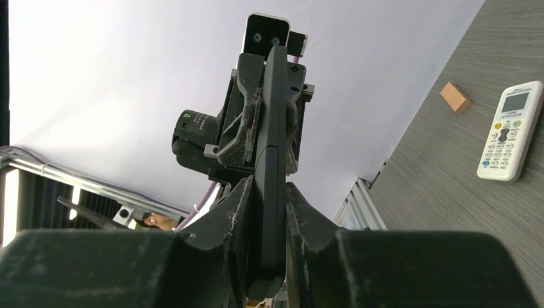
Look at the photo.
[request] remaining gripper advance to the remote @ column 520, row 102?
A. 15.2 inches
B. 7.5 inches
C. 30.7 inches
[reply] B
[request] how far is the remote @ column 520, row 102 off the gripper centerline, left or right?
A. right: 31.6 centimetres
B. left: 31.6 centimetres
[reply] A
